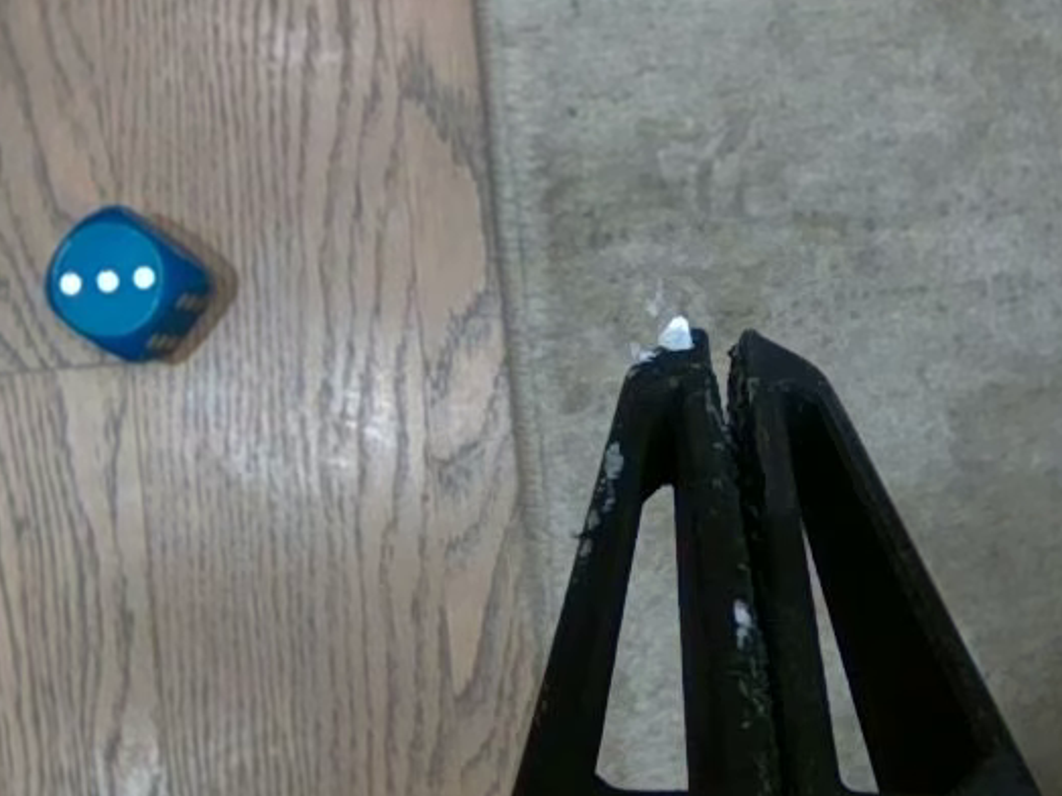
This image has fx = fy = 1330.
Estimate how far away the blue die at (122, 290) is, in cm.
53.2
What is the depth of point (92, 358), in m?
0.571
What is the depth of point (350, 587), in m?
0.569
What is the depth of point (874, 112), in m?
0.561
